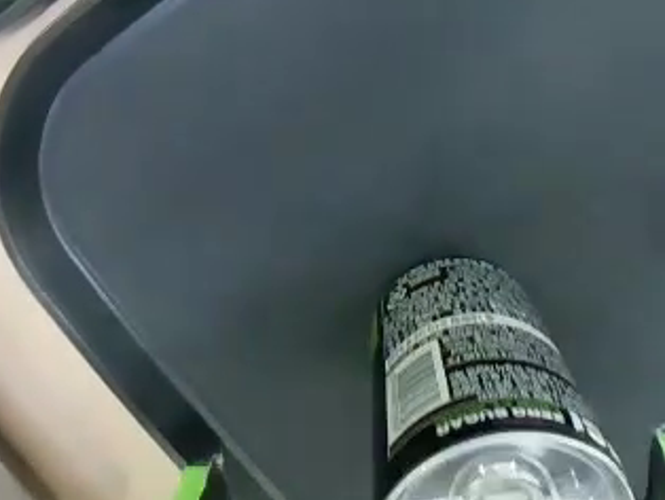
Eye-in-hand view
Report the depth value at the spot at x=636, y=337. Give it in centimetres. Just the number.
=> 24.3
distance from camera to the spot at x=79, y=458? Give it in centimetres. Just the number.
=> 27.4
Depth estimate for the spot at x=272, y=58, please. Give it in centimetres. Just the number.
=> 22.5
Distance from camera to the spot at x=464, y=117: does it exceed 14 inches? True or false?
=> false
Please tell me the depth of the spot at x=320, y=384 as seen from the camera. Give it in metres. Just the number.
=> 0.255
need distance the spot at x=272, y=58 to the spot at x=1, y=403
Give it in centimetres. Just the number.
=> 16.3
